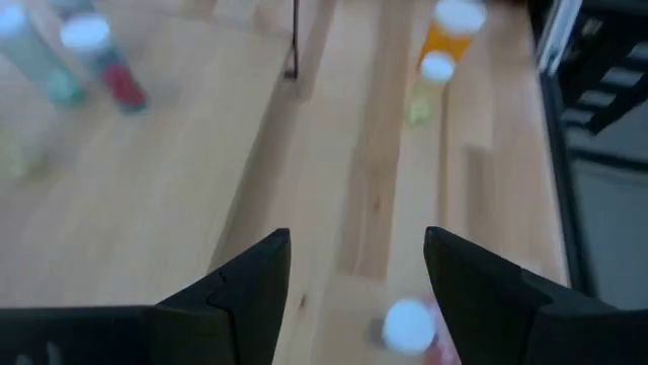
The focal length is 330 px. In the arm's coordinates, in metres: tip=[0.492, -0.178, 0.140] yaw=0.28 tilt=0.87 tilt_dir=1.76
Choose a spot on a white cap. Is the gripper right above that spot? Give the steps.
White cap: at (407, 323)
Going straight down, the gripper lands at: (322, 310)
Error right in the image ≈ 0.039 m
Error up in the image ≈ -0.015 m
Image right, in the arm's axes = (cos(yaw), sin(yaw)) = (cos(0.28), sin(0.28)) = (0.961, 0.276)
Image up, in the arm's axes = (-sin(yaw), cos(yaw)) = (-0.276, 0.961)
Move = error right · image right + error up · image up = 0.039 · (0.961, 0.276) + (-0.015) · (-0.276, 0.961) = (0.042, -0.004) m
Target = tip + move = (0.492, -0.178) + (0.042, -0.004) = (0.534, -0.182) m
Length of the move = √(0.042² + (-0.004)²) = 0.042 m
Lined up (within 0.02 m)? 0.042 ≥ 0.02, so no
